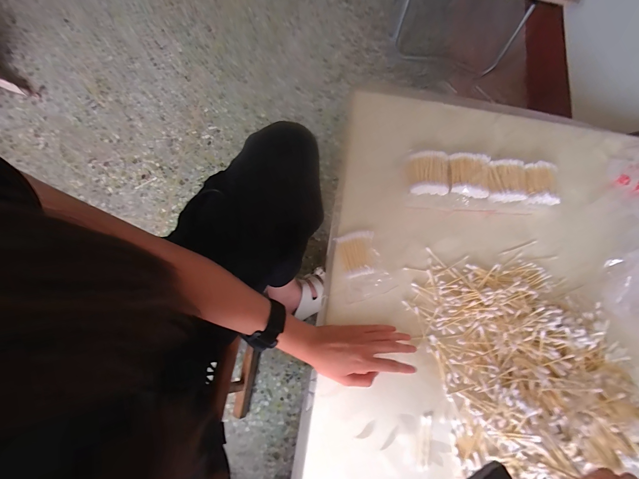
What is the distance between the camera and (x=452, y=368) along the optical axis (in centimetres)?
42.1

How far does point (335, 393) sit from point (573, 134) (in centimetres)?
62.9

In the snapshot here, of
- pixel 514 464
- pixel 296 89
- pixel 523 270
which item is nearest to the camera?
pixel 514 464

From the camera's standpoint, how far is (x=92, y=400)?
41.9cm

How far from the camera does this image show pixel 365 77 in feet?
3.492

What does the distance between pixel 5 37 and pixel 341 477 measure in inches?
65.50

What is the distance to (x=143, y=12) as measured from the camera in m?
1.090

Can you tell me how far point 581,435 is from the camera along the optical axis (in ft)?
1.197

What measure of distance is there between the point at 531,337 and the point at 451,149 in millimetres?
326

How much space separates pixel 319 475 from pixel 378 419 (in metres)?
0.108

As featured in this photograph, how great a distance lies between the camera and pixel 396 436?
15.79 inches

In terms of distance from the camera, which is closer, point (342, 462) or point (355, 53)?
point (342, 462)

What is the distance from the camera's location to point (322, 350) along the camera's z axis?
0.386 metres

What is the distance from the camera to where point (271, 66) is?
1.123 metres

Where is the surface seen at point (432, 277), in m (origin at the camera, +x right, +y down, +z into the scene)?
(0.180, 0.060, 0.449)

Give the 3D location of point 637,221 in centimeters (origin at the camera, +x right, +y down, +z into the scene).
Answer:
(54.7, -3.2, 48.5)

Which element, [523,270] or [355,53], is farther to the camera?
[355,53]

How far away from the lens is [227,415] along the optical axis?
0.742 meters

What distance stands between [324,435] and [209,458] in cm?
20.2

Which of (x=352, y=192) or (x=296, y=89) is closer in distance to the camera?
(x=352, y=192)

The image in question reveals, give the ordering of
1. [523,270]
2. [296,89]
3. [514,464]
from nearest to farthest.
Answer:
[514,464], [523,270], [296,89]

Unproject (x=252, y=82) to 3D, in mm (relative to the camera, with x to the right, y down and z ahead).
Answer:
(-253, -597, 1073)

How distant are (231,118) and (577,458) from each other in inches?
45.19
